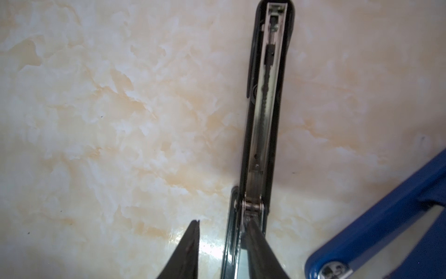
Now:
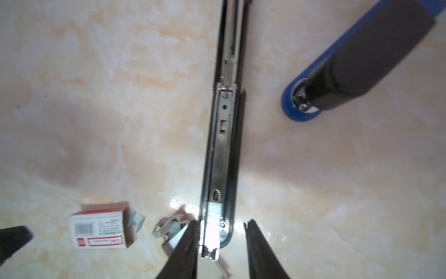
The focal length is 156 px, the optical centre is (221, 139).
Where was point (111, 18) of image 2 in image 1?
[110, 157]
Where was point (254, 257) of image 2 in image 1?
on the gripper
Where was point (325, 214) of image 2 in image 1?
out of view
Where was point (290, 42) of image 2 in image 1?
[313, 210]
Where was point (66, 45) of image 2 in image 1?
[55, 180]
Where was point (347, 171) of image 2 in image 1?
out of view
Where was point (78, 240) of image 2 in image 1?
out of view
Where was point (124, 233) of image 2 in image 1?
out of view
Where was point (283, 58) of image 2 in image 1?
[305, 225]
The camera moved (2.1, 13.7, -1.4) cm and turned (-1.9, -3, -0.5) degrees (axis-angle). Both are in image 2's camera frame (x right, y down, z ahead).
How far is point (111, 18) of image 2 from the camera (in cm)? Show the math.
Same point in image 1: (110, 157)
Lens distortion: small, but non-square pixels can throw off triangulation
Estimated depth ≈ 17.4 cm
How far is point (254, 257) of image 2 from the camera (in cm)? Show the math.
Same point in image 1: it moves with the camera, so can't triangulate
Estimated depth ≈ 6.8 cm
